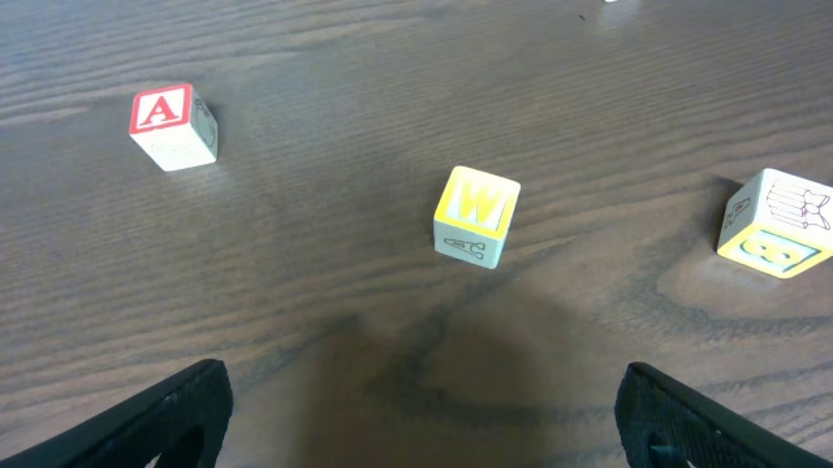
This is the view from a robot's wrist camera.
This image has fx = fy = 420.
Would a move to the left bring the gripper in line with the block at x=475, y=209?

no

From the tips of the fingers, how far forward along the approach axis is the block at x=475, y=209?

9.0 centimeters

